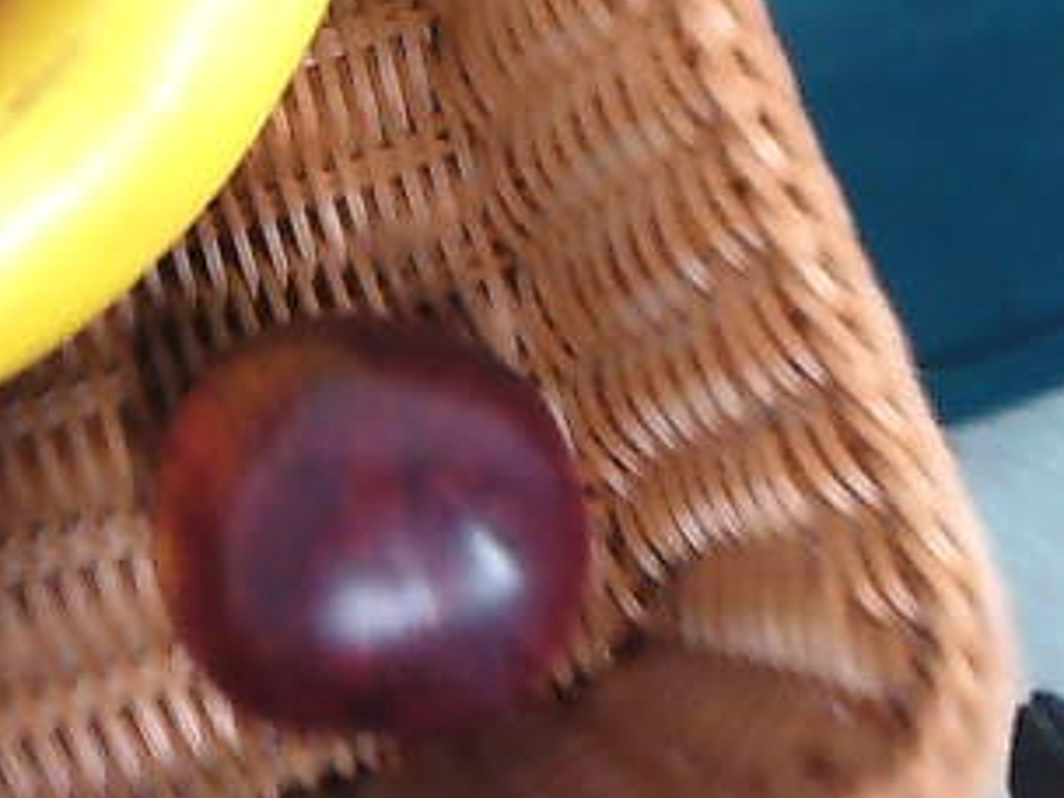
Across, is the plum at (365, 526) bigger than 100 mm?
No.
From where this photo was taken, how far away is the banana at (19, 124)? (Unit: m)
Around 0.221 m.
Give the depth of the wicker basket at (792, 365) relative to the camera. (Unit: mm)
Around 232 mm.
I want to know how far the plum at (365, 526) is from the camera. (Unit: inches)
Around 7.9 in.
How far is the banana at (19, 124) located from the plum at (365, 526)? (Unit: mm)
Around 76 mm.
